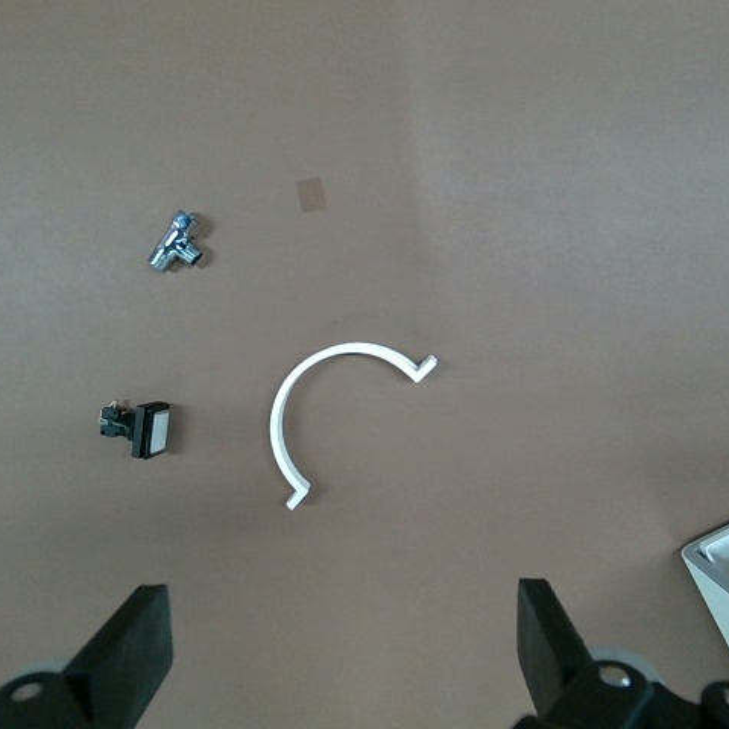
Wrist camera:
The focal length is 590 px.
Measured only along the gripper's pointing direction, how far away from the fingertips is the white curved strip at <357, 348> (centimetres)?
39.0

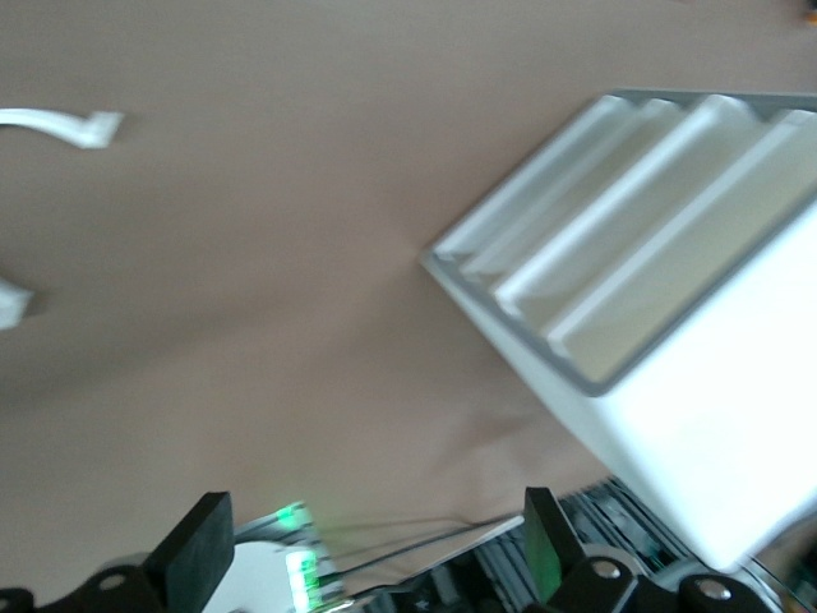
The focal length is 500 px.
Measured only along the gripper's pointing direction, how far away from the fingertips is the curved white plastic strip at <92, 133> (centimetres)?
22.6

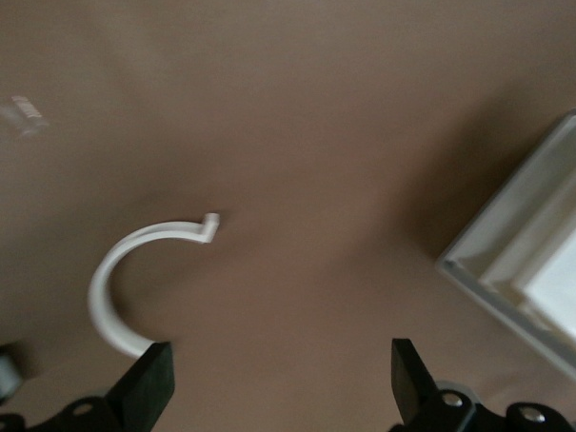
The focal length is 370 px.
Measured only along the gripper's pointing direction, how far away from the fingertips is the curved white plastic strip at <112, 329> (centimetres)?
21.9

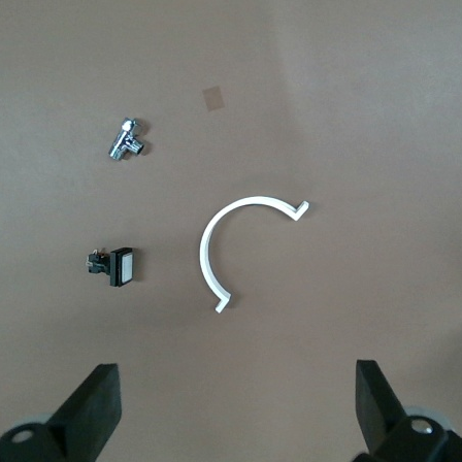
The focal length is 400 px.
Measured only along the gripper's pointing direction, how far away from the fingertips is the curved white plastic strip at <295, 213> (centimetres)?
37.8

